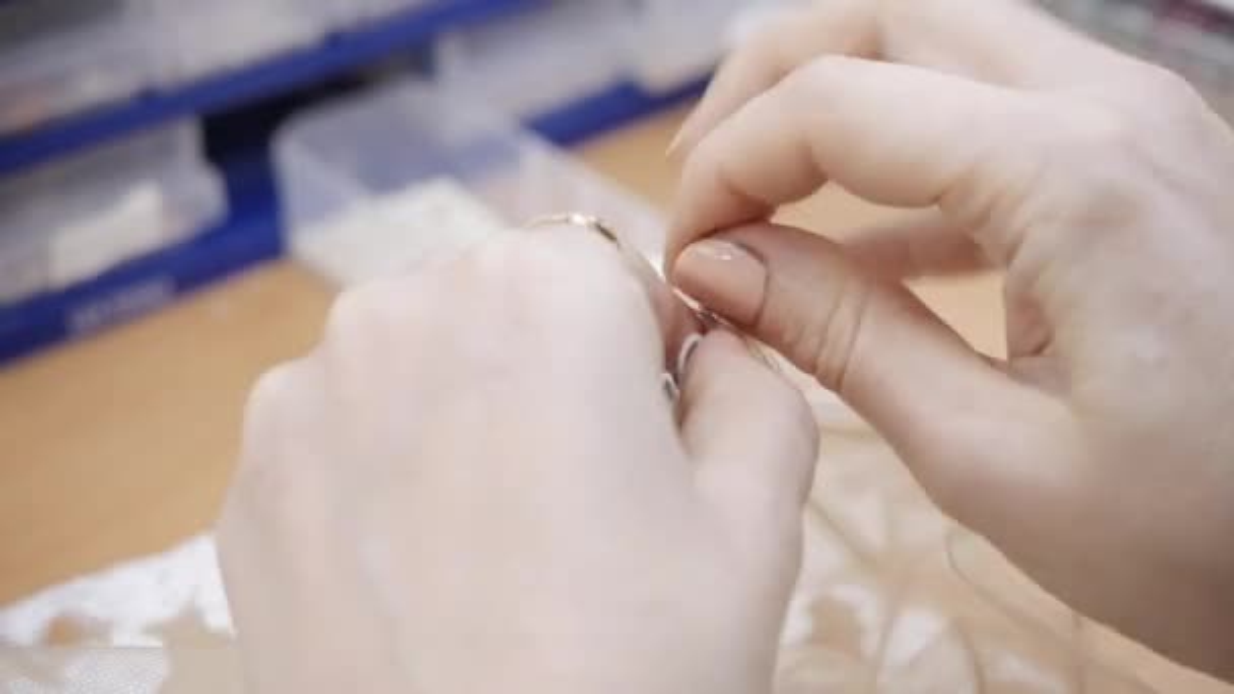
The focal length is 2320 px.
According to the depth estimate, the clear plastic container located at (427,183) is 84 cm from the camera.
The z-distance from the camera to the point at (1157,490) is 47 cm.
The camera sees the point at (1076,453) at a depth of 48 cm.
